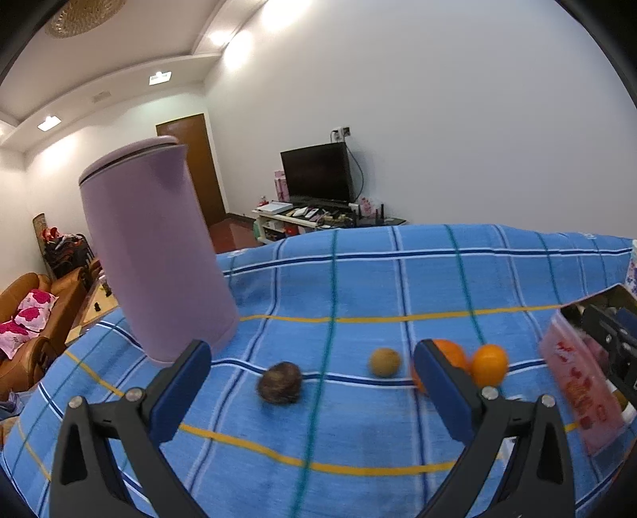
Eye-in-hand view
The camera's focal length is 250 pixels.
the spot at column 287, row 166 camera range - 2.033 metres
depth offset the spot at column 352, row 140 relative to the spot at column 419, row 395 - 1.390 metres
range delta the spot at column 329, row 139 minus the spot at column 250, row 344 - 1.472 metres
camera depth of the spot at column 230, row 438 - 0.145 metres
